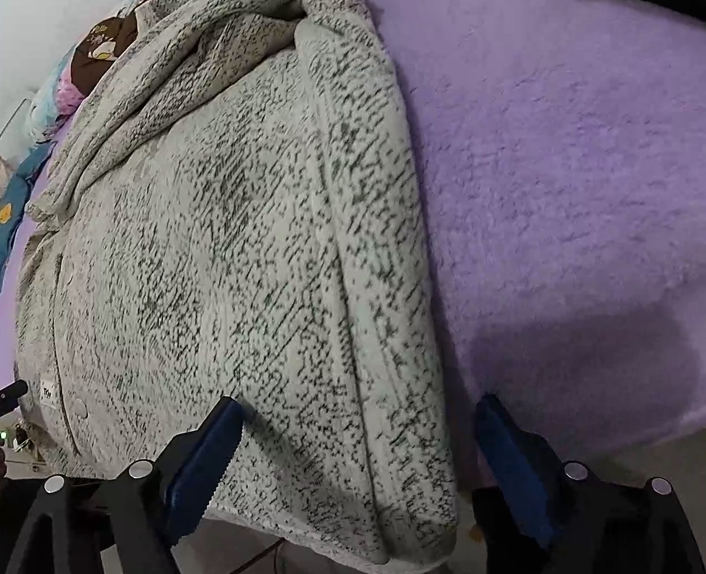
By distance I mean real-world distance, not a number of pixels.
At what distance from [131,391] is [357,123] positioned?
166 mm

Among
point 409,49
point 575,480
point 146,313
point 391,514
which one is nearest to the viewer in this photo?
point 575,480

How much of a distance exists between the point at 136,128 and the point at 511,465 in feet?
0.88

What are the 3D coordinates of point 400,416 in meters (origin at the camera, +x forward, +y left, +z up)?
(0.090, -0.014, -0.036)

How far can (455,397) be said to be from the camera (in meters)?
0.10

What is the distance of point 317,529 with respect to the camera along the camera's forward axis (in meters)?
0.11

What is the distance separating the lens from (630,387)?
2.77 inches

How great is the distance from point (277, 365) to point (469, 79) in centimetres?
12.0

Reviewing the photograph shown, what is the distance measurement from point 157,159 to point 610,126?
0.21 m

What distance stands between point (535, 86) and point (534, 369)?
0.304 ft

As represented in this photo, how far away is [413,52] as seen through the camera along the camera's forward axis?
115 millimetres

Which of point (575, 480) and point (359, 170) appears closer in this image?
point (575, 480)

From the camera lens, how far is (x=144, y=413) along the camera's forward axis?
0.478ft

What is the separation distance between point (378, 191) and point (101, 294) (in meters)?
0.17

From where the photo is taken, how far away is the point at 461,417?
0.317 ft

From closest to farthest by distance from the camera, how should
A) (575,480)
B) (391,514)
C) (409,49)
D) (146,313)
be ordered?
(575,480) → (391,514) → (409,49) → (146,313)

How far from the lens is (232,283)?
0.12 meters

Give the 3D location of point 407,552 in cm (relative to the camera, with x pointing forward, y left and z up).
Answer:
(9.4, -2.0, -9.5)

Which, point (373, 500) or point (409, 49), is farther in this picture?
point (409, 49)

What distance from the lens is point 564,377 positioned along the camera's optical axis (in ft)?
0.27

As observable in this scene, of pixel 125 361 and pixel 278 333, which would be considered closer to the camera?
pixel 278 333

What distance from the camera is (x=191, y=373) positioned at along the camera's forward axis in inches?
4.95

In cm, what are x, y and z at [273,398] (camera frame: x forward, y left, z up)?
(10.7, 2.7, -3.7)
